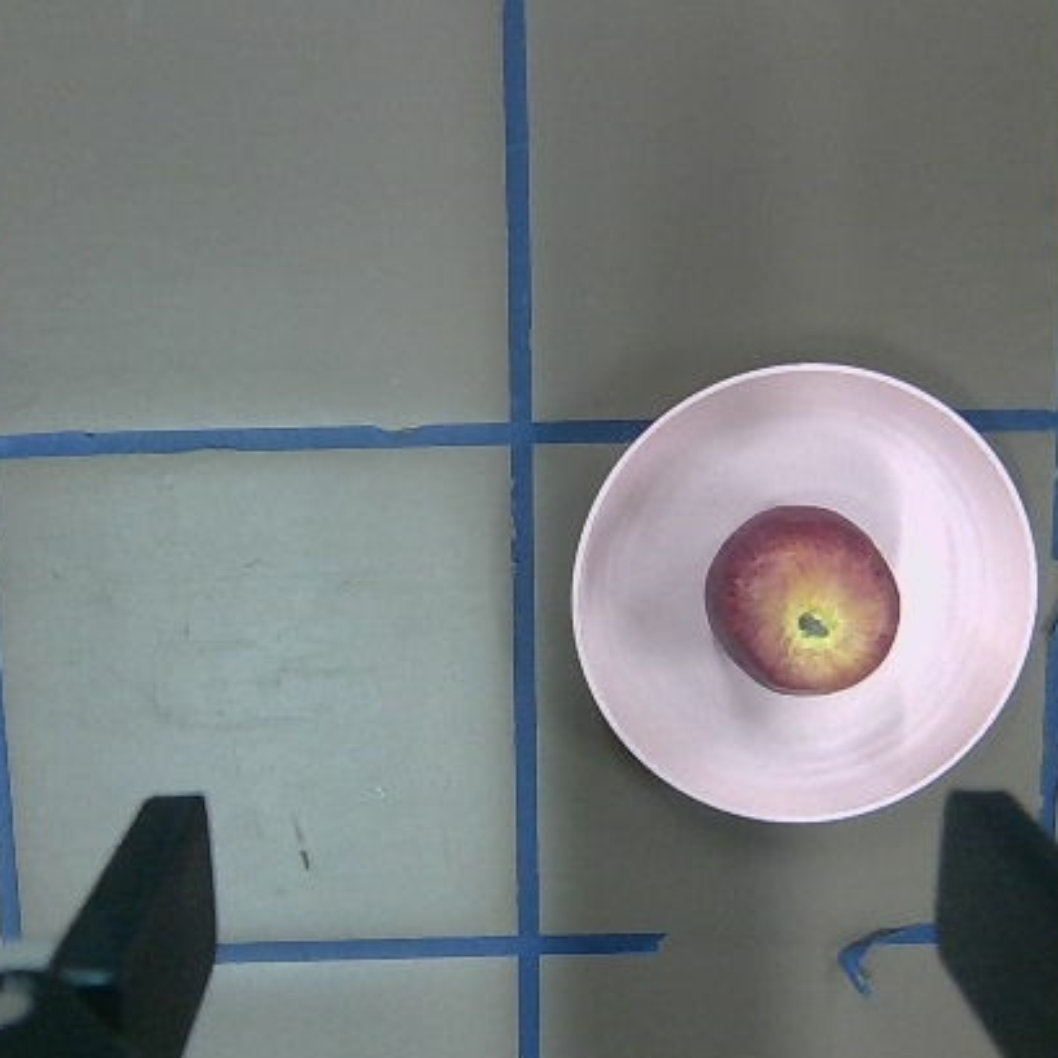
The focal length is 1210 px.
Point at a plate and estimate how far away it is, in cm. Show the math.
Pixel: (846, 439)
Edge pixels: (574, 592), (1035, 592)
Size in pixels = 1035 - 574 = 461 px
Real size: about 19.4 cm
Distance = focal length * real size / size in pixels = 1210 * 19.4 / 461 = 50.9 cm
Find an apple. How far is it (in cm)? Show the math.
Pixel: (802, 587)
Edge pixels: (735, 532), (872, 670)
Size in pixels = sqrt((872 - 735)^2 + (670 - 532)^2) = 194 px
Real size: about 7.4 cm
Distance = focal length * real size / size in pixels = 1210 * 7.4 / 194 = 46.2 cm
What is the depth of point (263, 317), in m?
0.519
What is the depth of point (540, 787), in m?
0.549
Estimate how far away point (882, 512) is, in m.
0.526
